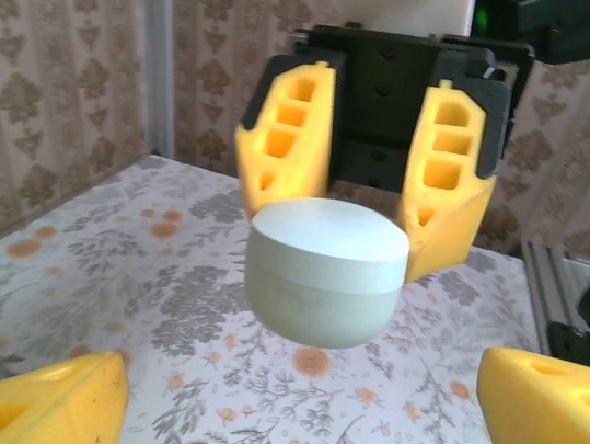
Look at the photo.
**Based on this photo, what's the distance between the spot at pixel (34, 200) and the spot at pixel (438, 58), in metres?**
Looks like 0.682 m.

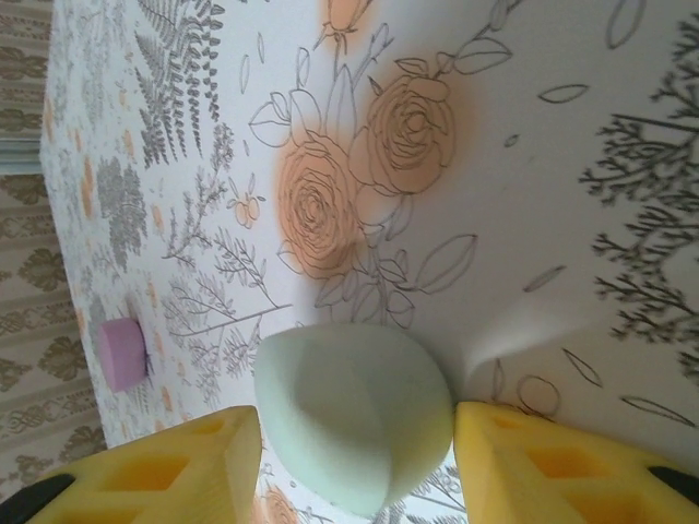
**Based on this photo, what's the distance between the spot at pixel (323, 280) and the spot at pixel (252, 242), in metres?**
Looks like 0.044 m.

